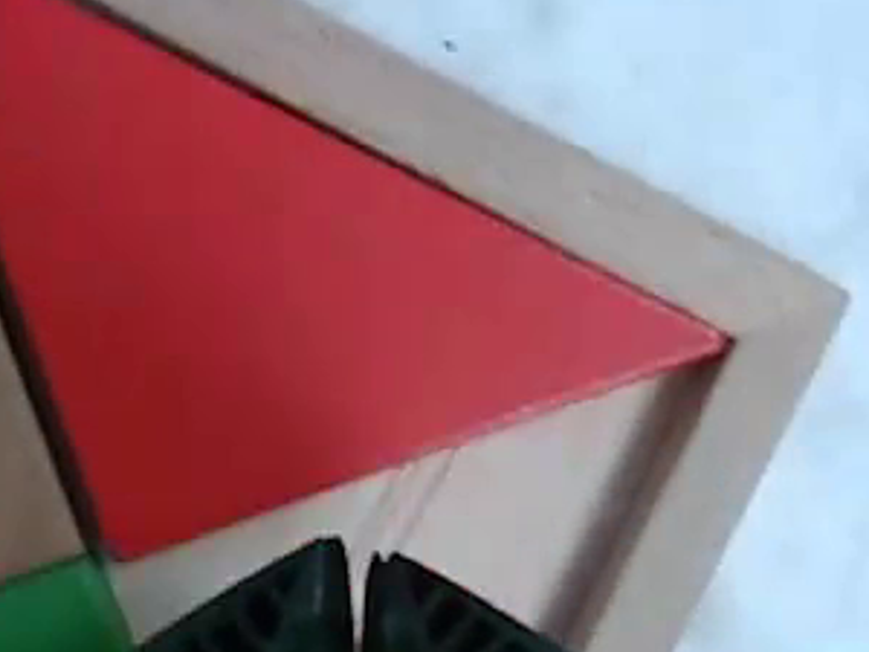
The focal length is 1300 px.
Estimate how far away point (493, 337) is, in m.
0.152
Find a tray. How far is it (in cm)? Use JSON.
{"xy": [369, 99], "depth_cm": 14.9}
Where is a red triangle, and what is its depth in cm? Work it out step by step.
Position in the image: (253, 305)
Opposite edges: (99, 532), (308, 121)
Apparent size = √((308 - 99)² + (532 - 121)²) = 461 px
Actual size ≈ 5.3 cm
Depth = focal length × actual size / apparent size = 1300 × 5.3 / 461 = 14.9 cm
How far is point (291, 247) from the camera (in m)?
0.150
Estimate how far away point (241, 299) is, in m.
0.150
